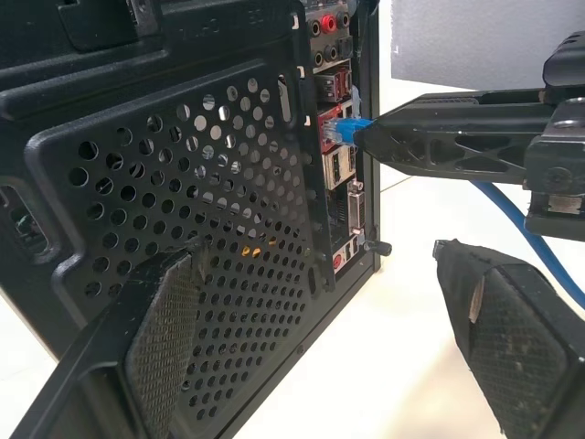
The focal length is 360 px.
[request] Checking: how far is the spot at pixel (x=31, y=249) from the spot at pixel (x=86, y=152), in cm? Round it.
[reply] Around 3cm.
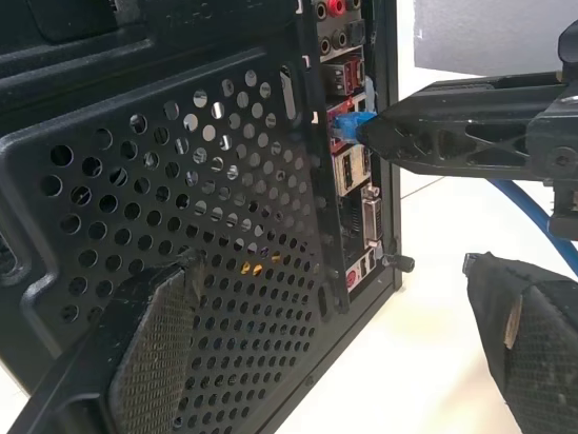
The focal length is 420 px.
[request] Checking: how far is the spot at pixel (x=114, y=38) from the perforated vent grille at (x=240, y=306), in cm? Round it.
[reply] Around 10cm.
